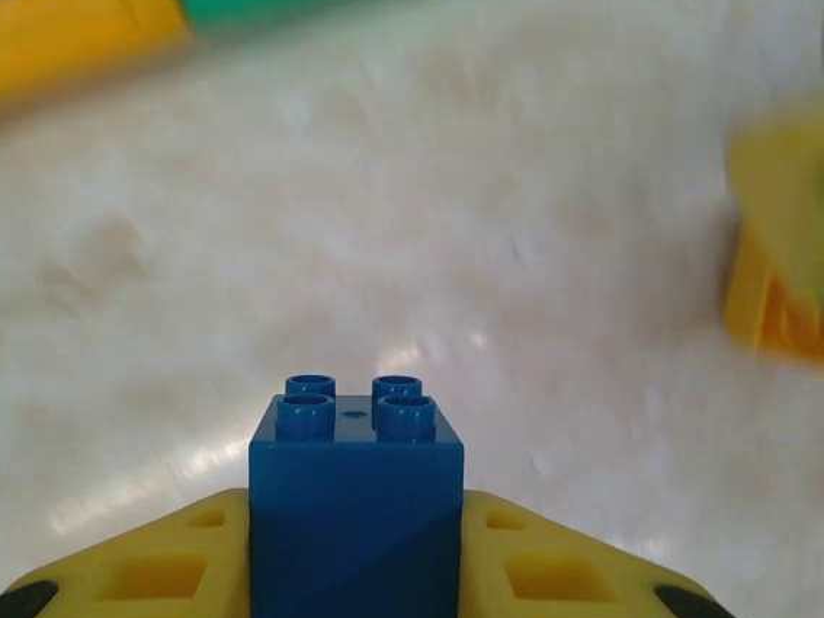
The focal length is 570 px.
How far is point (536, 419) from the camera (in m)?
0.209
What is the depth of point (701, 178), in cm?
22.1
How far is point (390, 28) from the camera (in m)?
0.225
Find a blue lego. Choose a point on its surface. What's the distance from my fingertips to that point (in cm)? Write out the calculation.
Where the fingertips would meet: pixel (354, 524), depth: about 9.4 cm
Blue lego: pixel (353, 503), depth: about 8.2 cm
Forward = object depth - fingertip depth = 8.2 - 9.4 = -1.2 cm
Right of the fingertips: about 0.0 cm
Down from the fingertips: about -0.7 cm
Distance = sqrt(forward^2 + right^2 + down^2) = sqrt((-1.2)^2 + 0.0^2 + (-0.7)^2) = 1.4 cm
